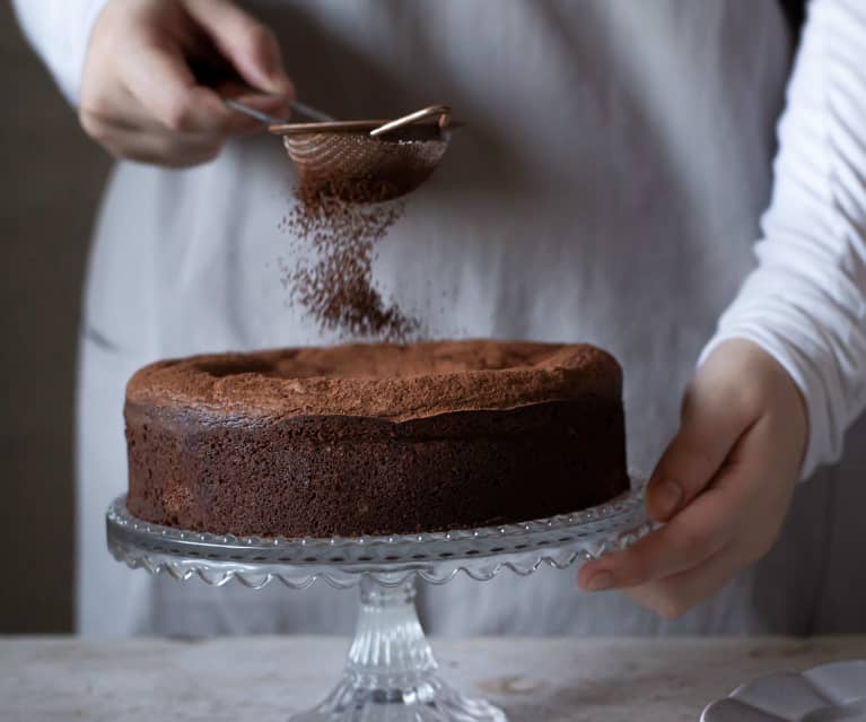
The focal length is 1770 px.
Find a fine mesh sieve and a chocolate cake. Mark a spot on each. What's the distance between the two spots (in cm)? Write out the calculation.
Fine mesh sieve: pixel (368, 153), depth ≈ 79.5 cm
Chocolate cake: pixel (375, 438), depth ≈ 75.8 cm
Gap across the image ≈ 12.7 cm
Depth gap = 79.5 − 75.8 = 3.7 cm
Total distance = √(gap across the image² + depth gap²) = √(12.7² + 3.7²) = 13.2 cm
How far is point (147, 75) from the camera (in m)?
0.859
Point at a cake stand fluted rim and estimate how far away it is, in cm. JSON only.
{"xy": [377, 551], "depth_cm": 73.1}
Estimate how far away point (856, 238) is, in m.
0.928
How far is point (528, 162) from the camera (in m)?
1.011
